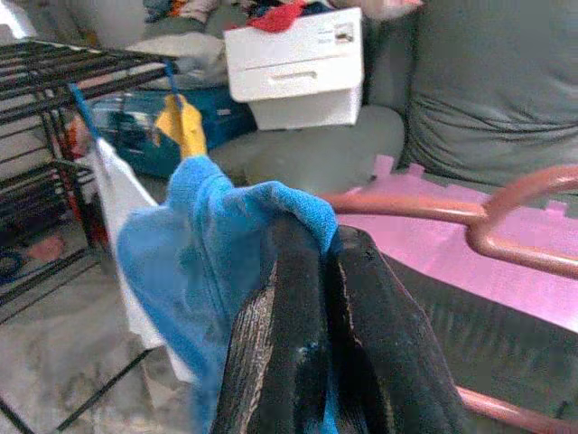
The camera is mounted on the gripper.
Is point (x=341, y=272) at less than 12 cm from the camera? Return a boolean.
true

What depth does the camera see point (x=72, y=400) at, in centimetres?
Looks like 106.4 cm.

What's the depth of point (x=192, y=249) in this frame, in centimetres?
It's about 13.2 cm away.

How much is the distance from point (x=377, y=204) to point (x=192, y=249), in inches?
They're about 3.5 in apart.

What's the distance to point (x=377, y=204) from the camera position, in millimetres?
I'd estimate 172 mm.

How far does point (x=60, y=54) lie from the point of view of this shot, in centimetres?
93.1 cm from the camera.

